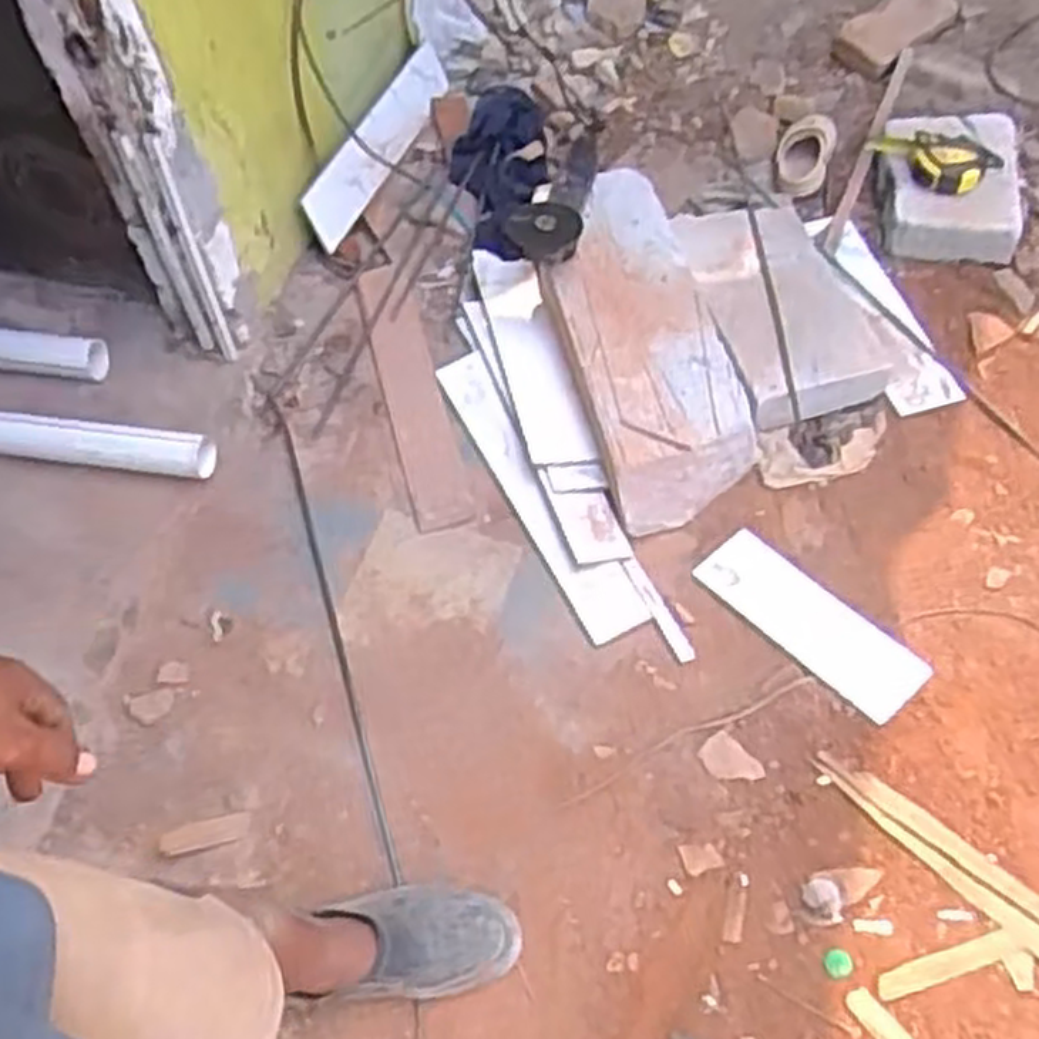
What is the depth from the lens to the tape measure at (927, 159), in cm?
166.7
